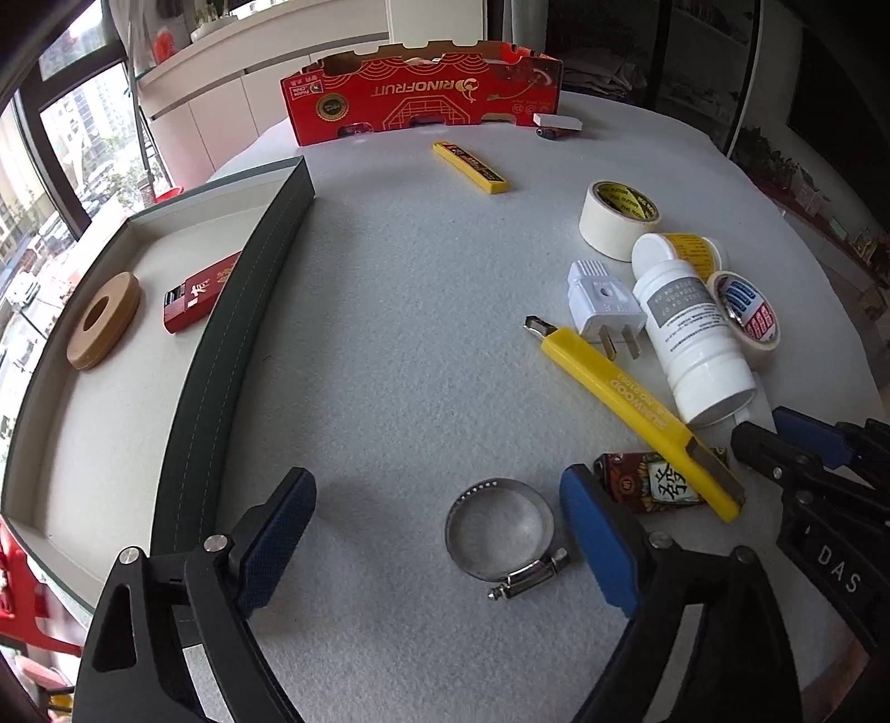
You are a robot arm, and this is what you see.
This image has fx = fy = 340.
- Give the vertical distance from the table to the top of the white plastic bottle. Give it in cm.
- 3.8 cm
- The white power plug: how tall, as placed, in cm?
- 1.8 cm
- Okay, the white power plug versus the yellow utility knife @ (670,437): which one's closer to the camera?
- the yellow utility knife
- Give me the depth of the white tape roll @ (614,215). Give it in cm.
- 15.2 cm
